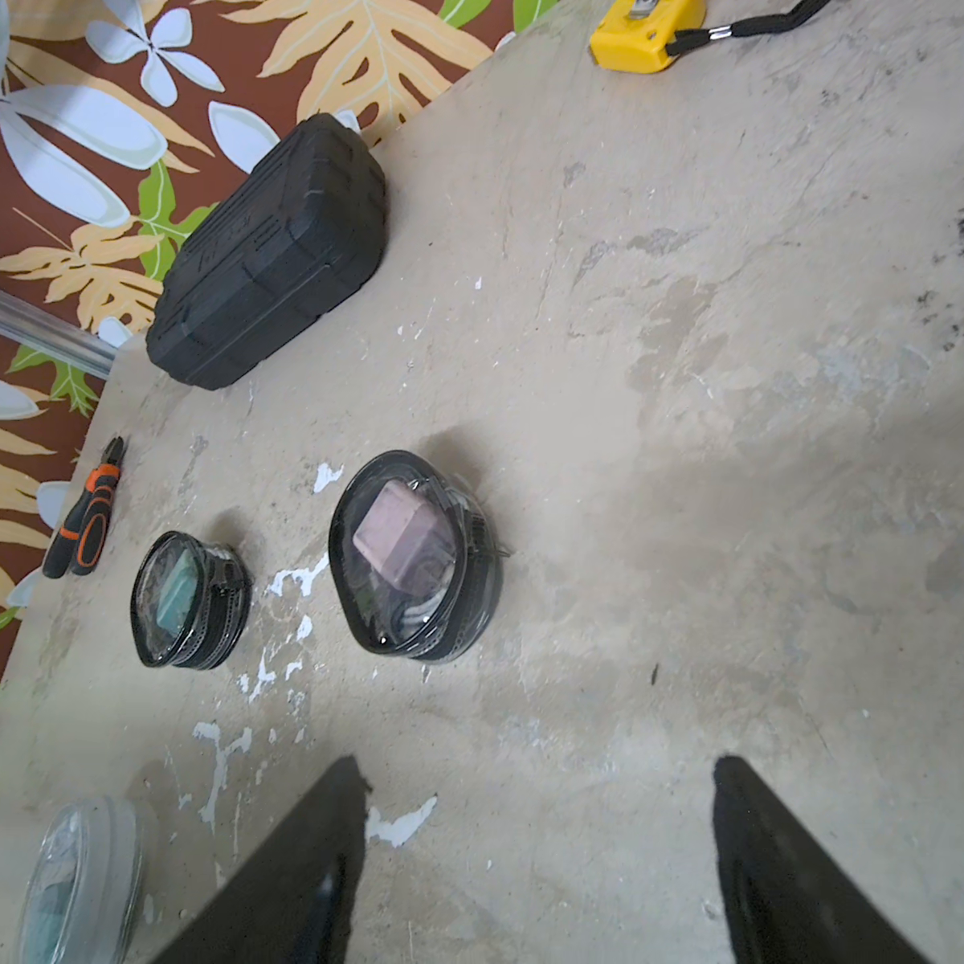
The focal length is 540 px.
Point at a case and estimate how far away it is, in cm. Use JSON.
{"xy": [283, 252], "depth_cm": 39.5}
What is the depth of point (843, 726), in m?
0.172
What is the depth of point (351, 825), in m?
0.088
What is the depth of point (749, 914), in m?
0.081
